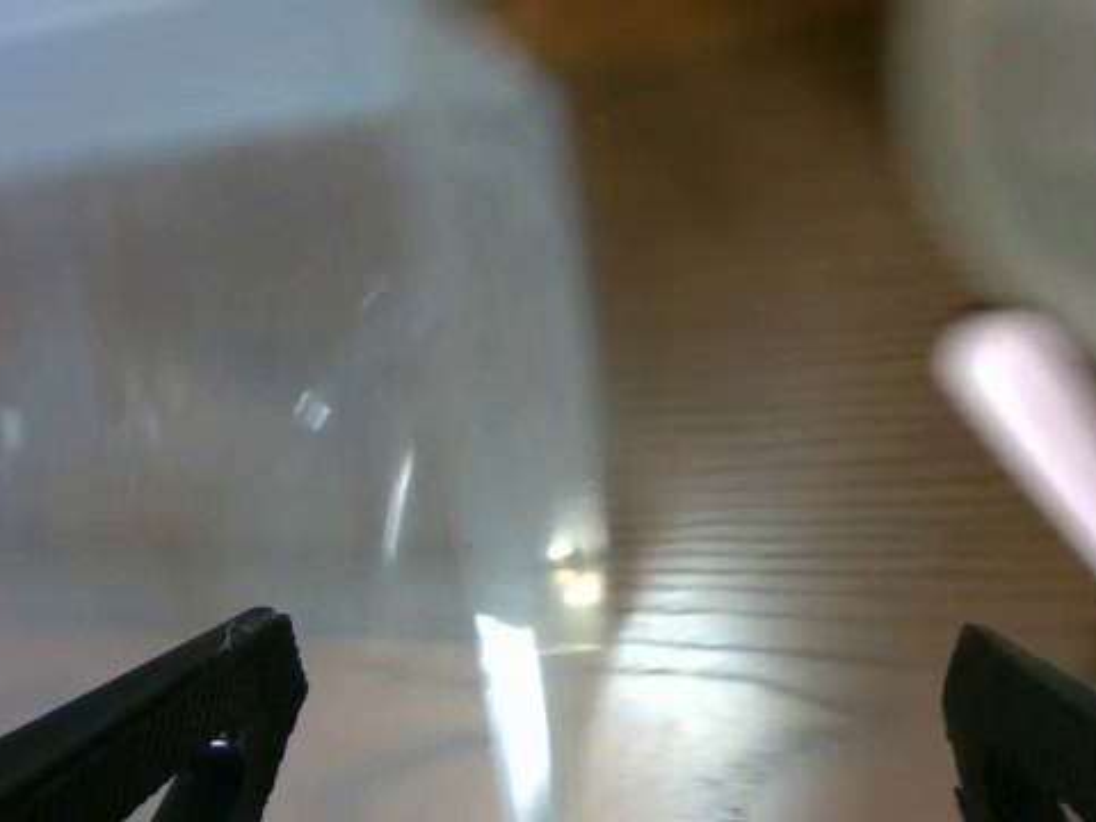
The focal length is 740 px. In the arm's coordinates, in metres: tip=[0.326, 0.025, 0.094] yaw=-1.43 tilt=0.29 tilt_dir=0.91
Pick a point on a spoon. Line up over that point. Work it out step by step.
Spoon: at (1012, 368)
Where the gripper would land: (696, 452)
Error right in the picture: about 0.073 m
Error up in the picture: about 0.026 m
Picture right, in the arm's axes = (cos(yaw), sin(yaw)) = (cos(-1.43), sin(-1.43)) = (0.140, -0.990)
Picture up, in the arm's axes = (-sin(yaw), cos(yaw)) = (0.990, 0.140)
Move = error right * picture right + error up * picture up = 0.073 * (0.140, -0.990) + 0.026 * (0.990, 0.140) = (0.036, -0.069) m
New position = tip + move = (0.326, 0.025) + (0.036, -0.069) = (0.362, -0.044) m
Distance to move = sqrt(0.036^2 + (-0.069)^2) = 0.078 m
Lined up to begin with (within 0.02 m)? 0.078 >= 0.02, so no
